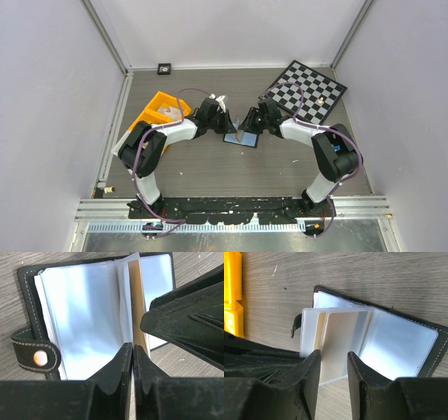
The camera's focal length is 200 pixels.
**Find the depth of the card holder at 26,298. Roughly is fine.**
Roughly 6 in from the viewpoint.

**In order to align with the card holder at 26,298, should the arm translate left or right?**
Left.

